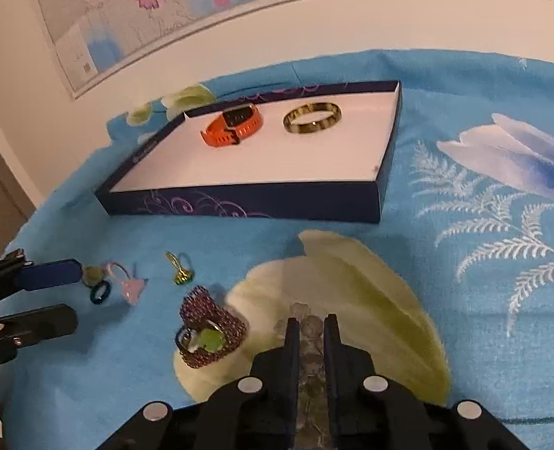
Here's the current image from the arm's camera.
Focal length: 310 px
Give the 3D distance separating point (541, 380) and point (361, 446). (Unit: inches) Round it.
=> approximately 4 inches
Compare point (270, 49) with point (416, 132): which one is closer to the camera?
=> point (416, 132)
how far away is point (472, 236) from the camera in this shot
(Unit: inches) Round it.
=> approximately 6 inches
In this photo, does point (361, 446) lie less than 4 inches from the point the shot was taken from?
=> yes
